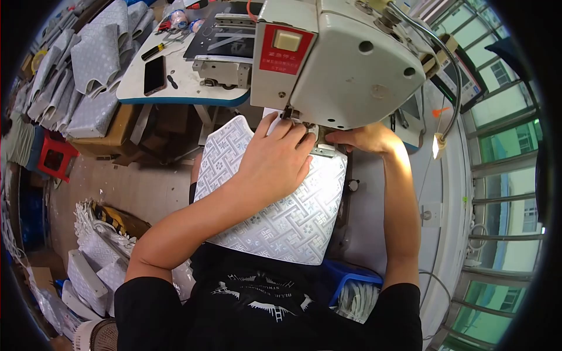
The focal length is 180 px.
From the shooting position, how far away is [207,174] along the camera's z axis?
354 mm

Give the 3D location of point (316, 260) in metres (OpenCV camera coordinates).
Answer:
(0.079, 0.149, 0.310)

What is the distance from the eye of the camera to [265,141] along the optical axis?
26.3 cm

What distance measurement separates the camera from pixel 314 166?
32.9cm

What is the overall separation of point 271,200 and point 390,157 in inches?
8.22

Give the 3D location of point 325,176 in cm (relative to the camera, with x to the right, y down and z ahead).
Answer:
(9.7, -0.7, 33.3)

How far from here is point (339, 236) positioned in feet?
3.441

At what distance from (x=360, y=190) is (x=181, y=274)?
123.7 centimetres

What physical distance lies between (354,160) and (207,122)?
0.974 metres

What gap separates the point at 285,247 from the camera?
0.312m

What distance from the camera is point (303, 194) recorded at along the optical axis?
320 mm

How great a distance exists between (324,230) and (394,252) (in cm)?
16.0

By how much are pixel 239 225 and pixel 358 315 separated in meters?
0.518

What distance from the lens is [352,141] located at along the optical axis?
28.7 centimetres

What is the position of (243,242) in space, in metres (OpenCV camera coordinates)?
(-0.056, 0.112, 0.318)

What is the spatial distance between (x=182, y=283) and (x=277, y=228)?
1.030 m

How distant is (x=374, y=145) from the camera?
0.265 meters

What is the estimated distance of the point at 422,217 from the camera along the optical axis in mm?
490
